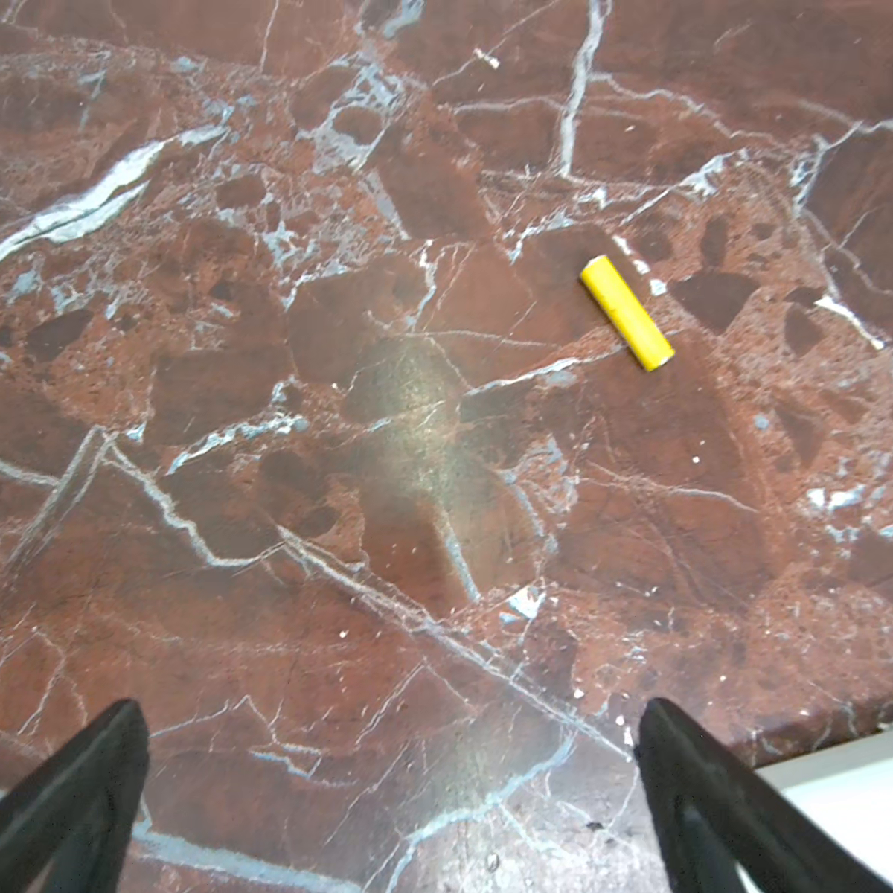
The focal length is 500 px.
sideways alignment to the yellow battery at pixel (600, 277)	Right 7.9 cm
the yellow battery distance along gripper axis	12.8 cm
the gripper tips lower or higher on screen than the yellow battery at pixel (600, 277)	Lower
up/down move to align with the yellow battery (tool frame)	Up 5.7 cm
